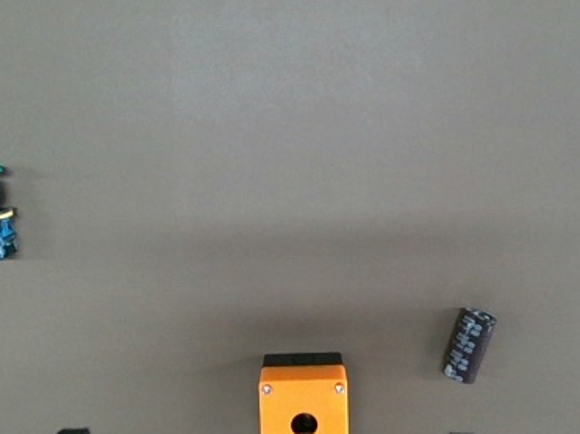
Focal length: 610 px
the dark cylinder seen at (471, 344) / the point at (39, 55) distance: 44.0 cm
